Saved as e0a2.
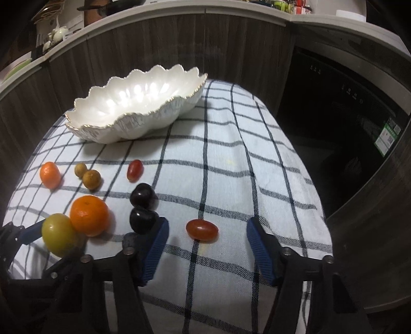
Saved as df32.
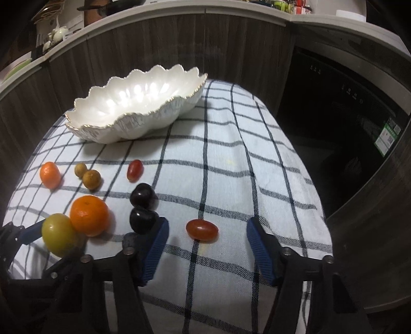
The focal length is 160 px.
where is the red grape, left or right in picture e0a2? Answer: left
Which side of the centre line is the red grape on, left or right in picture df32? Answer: left
